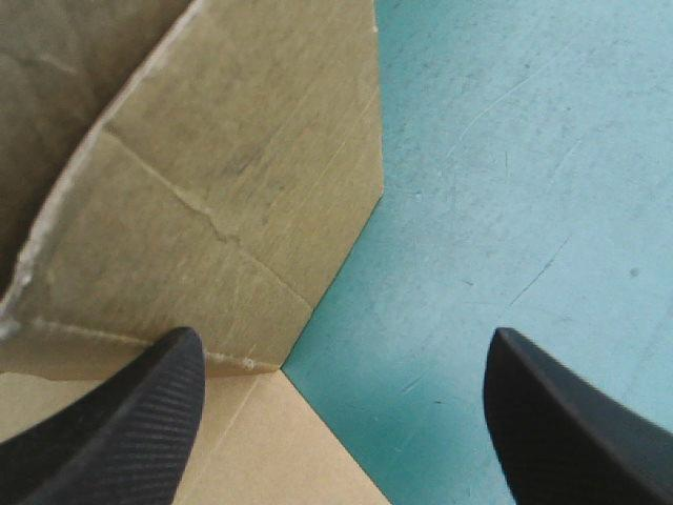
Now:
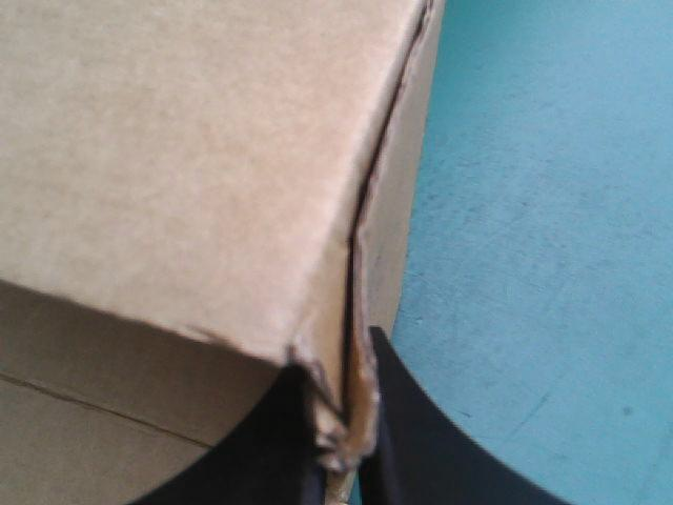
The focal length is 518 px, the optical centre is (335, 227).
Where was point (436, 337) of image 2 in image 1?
[435, 211]
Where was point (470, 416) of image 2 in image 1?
[471, 286]
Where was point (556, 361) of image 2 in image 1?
[561, 227]
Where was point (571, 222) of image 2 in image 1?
[578, 82]
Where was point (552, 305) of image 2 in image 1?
[557, 171]
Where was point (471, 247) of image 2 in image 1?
[470, 116]
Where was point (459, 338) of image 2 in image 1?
[458, 210]
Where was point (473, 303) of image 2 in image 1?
[473, 174]
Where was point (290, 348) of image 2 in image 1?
moved
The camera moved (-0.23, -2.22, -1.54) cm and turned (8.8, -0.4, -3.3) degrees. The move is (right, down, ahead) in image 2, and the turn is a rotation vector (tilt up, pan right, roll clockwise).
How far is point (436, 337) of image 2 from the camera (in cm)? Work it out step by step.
Match in image 1: (435, 211)
Lens distortion: small
With the camera's turn undone = (435, 211) rotated by (-8.8, 0.4, 3.3) degrees = (438, 297)
Shift in y = 297 − 337 = -40 px
Pixels from centre = 297 − 227 = 70 px
Depth = (focal length × move down − pixels from centre × move ahead) / shift = (518 × (-2.22) − 70 × (-1.54)) / (-40) = (-1149.96 − (-107.8)) / (-40) = -1042.16 / (-40) = 26.1 cm
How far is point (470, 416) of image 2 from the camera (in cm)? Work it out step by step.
Match in image 1: (471, 286)
Lens distortion: small
With the camera's turn undone = (471, 286) rotated by (-8.8, 0.4, 3.3) degrees = (473, 377)
Shift in y = 377 − 416 = -39 px
Pixels from centre = 377 − 227 = 150 px
Depth = (focal length × move down − pixels from centre × move ahead) / shift = (518 × (-2.22) − 150 × (-1.54)) / (-39) = (-1149.96 − (-231)) / (-39) = -918.96 / (-39) = 23.6 cm
